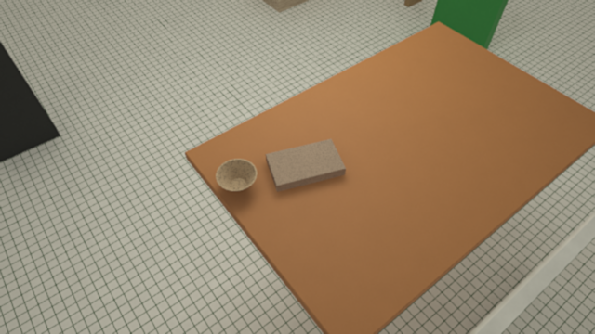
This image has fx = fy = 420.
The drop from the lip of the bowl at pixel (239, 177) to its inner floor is 4 cm.
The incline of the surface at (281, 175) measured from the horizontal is 0°.
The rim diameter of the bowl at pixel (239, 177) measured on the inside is 9 cm.
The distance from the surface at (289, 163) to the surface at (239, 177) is 13 cm.
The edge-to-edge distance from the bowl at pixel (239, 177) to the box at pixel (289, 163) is 4 cm.
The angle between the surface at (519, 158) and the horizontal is 0°.
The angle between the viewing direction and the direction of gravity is 39°.
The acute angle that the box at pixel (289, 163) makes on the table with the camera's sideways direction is 17°.
